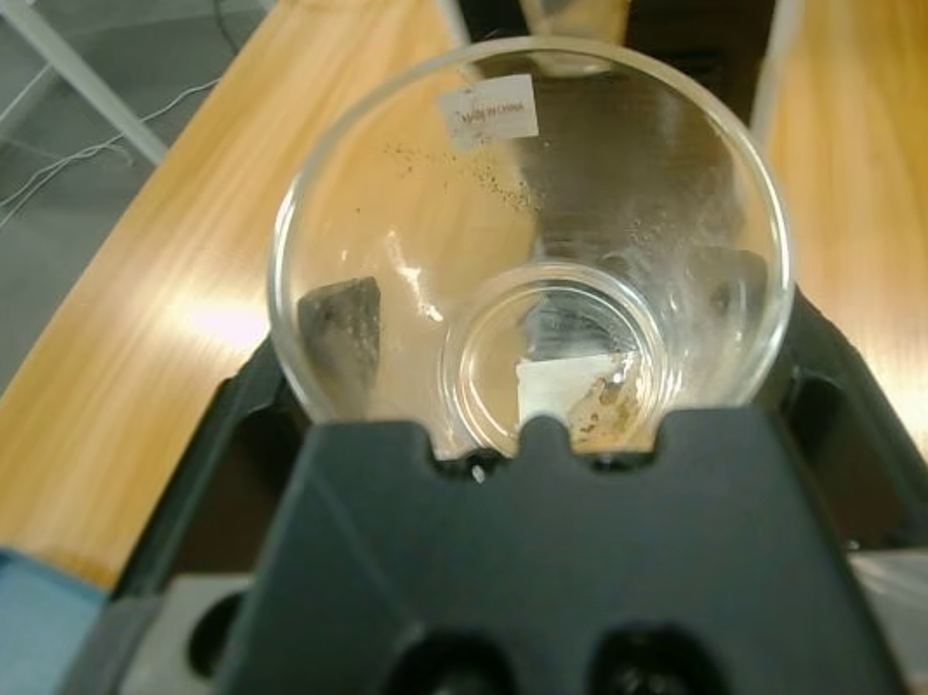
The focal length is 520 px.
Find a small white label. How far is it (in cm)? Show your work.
Location: (489, 112)
Edge pixels: (444, 122), (534, 102)
Apparent span = √((534 − 444)² + (122 − 102)²) = 92 px
Real span ≈ 1.9 cm
Depth = focal length × real span ÷ apparent span = 520 × 1.9 ÷ 92 = 10.7 cm
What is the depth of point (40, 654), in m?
0.22
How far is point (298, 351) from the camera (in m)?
0.08
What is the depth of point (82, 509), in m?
0.26
